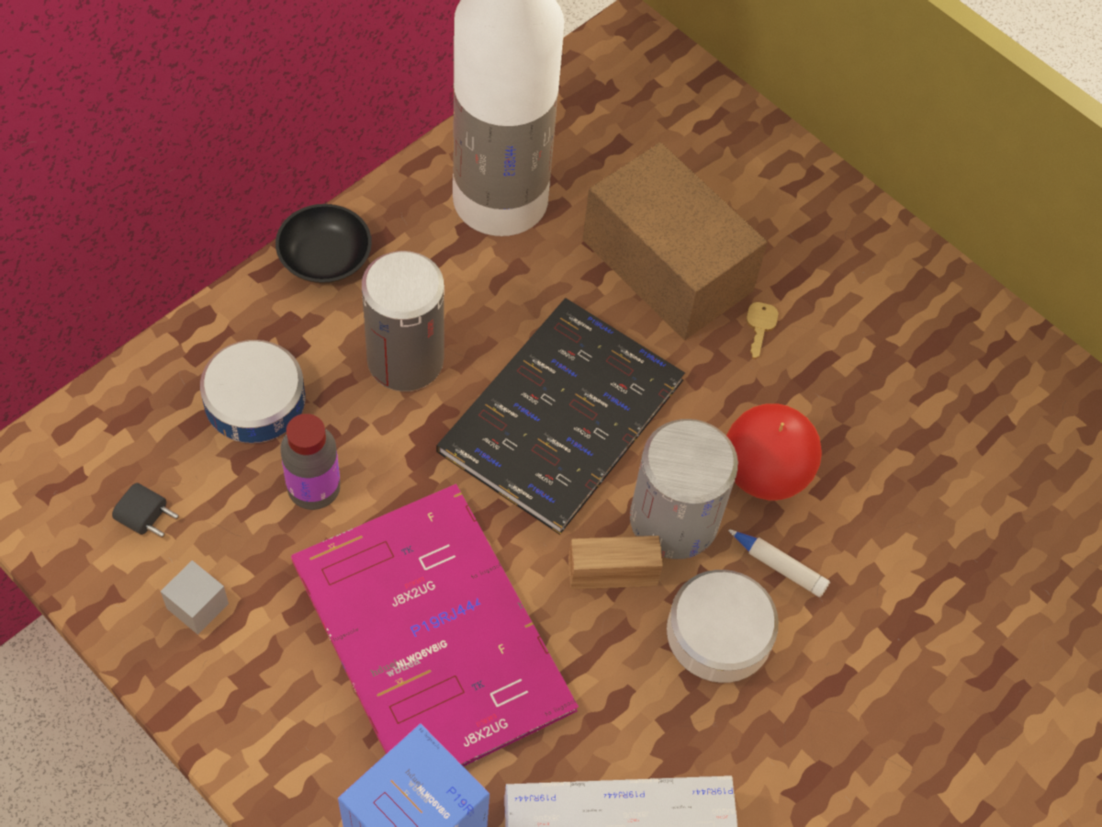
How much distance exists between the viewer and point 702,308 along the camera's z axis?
1445mm

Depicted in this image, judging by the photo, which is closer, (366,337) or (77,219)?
(366,337)

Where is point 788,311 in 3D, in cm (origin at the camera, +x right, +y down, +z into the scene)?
(21.3, -9.2, 149.5)

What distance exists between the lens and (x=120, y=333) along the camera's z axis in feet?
6.026

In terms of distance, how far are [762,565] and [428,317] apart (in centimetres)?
34.0

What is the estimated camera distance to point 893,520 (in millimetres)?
1396

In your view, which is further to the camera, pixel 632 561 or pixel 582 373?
pixel 582 373

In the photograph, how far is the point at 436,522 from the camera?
1.360 m

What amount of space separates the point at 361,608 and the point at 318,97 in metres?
0.705

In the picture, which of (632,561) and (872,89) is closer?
(632,561)

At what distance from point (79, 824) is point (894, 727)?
1123mm

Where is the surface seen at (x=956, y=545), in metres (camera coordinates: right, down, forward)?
(0.337, 0.110, 1.388)

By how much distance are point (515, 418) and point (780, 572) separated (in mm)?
255

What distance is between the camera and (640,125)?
159.1 centimetres

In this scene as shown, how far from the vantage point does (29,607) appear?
2.105 metres

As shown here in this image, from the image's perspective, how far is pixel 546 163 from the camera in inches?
57.56

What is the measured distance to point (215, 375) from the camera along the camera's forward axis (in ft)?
4.554

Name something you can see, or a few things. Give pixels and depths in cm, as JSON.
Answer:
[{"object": "marker", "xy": [783, 563], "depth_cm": 135.4}, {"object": "charger", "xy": [141, 509], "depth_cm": 134.1}]
